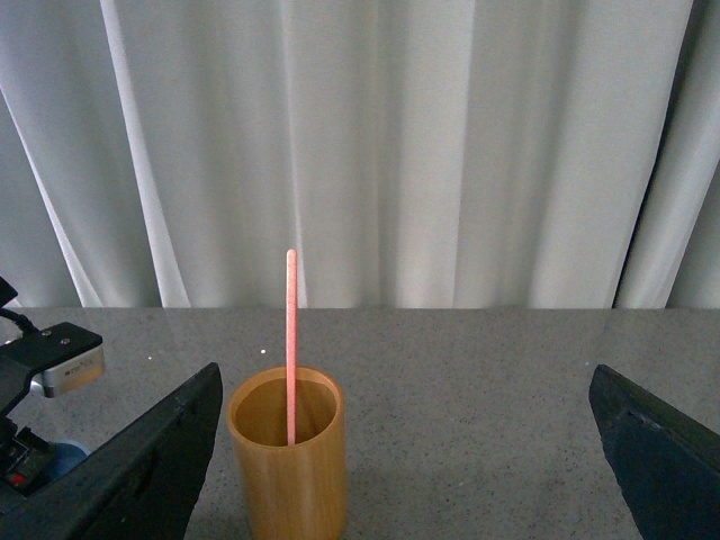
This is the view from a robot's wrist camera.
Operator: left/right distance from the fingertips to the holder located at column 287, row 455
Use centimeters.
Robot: left by 5.4
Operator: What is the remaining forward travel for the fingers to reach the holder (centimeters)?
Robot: 10.8
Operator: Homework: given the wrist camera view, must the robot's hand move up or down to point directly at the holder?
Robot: down
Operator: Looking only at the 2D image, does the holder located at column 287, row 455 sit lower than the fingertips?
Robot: yes
